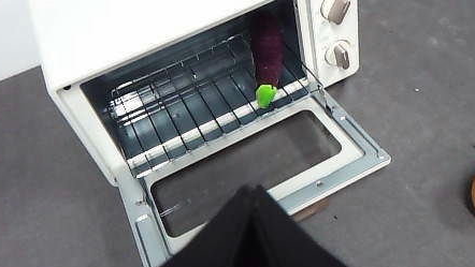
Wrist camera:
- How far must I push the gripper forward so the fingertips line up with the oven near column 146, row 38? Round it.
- 40 cm
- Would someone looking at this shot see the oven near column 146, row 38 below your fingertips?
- No
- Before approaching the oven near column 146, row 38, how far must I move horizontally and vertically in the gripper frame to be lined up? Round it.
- Left: 11 cm; down: 4 cm
